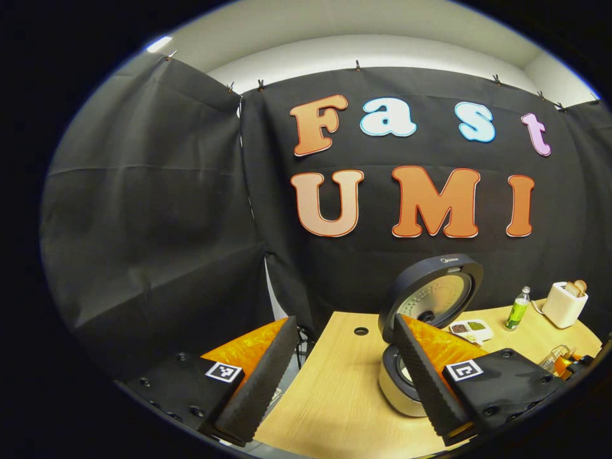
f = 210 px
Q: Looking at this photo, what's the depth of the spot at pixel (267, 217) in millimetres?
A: 1021
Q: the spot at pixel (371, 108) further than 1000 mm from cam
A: No.
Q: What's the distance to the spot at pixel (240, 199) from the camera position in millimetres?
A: 952
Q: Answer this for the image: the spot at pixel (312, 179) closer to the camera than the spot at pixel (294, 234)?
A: Yes.
